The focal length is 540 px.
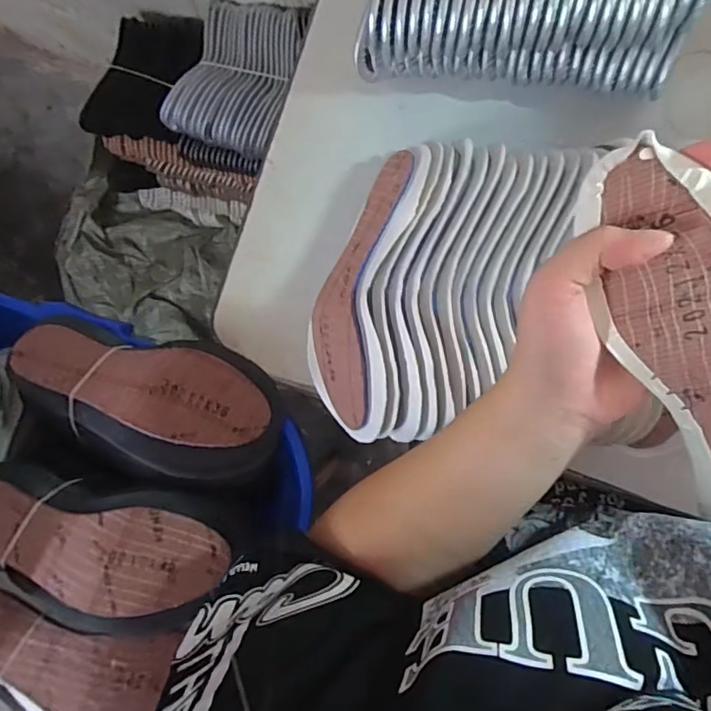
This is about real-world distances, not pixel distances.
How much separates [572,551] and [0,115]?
1346 mm

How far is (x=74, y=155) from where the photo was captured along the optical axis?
125.5 cm

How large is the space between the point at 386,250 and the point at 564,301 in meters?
0.18

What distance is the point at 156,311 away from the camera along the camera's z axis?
4.017 ft

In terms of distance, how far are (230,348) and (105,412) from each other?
0.348ft

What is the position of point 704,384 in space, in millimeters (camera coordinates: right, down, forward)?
(160, 13, 235)

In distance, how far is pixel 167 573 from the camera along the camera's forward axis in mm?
413

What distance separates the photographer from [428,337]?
374mm

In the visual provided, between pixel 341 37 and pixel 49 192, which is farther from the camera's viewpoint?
pixel 49 192

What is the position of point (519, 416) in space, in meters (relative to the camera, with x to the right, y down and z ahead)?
(0.086, 0.032, 0.275)

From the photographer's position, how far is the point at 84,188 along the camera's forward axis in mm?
1145

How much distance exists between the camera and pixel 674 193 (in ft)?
0.74

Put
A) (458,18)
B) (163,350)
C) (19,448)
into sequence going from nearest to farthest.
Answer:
(458,18)
(163,350)
(19,448)

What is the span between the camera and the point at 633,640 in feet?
0.74

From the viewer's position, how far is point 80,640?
0.41 m

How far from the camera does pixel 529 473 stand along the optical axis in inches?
11.31

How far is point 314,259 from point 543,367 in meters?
0.27

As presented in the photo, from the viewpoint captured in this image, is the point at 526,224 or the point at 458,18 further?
the point at 526,224

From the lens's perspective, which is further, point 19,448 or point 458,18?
point 19,448

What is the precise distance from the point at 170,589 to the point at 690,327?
39.0 centimetres

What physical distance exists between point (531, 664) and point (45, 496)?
383mm

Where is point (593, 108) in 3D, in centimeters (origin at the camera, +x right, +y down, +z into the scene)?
(21.1, -21.8, 45.9)

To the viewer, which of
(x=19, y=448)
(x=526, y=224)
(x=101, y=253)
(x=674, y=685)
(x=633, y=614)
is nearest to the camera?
(x=674, y=685)
